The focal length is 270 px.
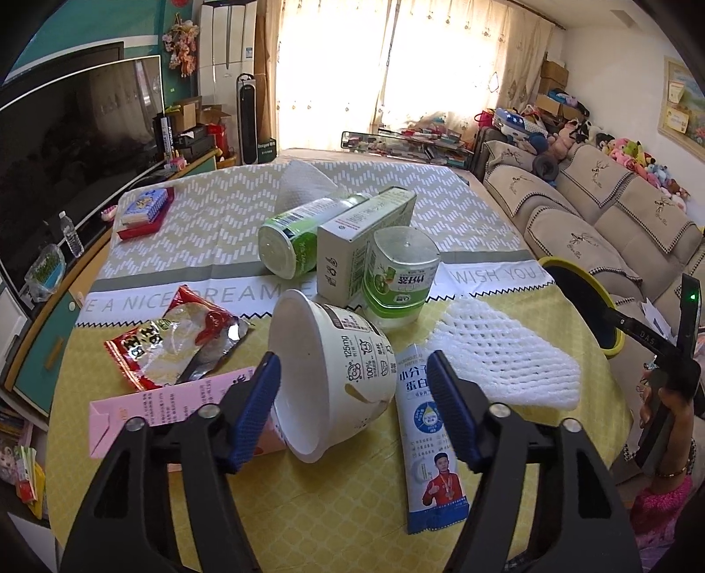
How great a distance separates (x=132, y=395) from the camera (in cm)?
10.9

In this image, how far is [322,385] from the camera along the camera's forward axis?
0.347ft

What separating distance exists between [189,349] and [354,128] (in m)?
2.793

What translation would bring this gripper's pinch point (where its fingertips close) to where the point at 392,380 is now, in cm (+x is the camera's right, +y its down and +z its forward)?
(2.2, 1.1, 0.1)

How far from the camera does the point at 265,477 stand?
0.132 m

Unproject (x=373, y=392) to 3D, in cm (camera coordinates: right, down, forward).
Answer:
(1.1, 4.7, 12.0)

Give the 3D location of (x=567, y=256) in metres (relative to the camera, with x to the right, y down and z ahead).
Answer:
(1.037, -0.162, 0.981)

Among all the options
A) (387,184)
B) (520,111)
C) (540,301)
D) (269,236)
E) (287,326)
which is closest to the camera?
(287,326)

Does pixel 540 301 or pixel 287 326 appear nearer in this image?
pixel 287 326

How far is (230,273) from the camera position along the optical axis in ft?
0.829

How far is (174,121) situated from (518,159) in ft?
8.587

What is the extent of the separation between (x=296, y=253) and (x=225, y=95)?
2.433 m

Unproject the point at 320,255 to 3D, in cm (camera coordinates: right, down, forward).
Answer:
(-2.3, -2.7, 21.0)

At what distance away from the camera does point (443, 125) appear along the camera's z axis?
2.285m

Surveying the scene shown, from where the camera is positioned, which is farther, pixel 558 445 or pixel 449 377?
pixel 449 377

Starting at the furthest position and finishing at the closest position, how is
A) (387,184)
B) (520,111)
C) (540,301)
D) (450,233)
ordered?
1. (520,111)
2. (387,184)
3. (450,233)
4. (540,301)

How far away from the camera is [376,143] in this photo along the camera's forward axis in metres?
2.292

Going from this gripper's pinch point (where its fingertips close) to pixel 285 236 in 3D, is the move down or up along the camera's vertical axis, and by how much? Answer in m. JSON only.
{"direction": "up", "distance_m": 0.078}

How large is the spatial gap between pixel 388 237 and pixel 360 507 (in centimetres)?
18.3

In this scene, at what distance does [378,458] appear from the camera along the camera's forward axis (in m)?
0.148

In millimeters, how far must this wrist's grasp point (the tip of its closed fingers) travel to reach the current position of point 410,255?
89

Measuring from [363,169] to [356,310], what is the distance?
29.2cm

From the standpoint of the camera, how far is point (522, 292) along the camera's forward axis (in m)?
0.273

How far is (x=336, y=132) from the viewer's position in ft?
7.961

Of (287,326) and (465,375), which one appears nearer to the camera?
(287,326)

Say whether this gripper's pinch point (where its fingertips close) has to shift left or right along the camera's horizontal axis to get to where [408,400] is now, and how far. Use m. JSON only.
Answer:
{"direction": "right", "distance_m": 0.036}

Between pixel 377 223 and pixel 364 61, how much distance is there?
107.56 inches
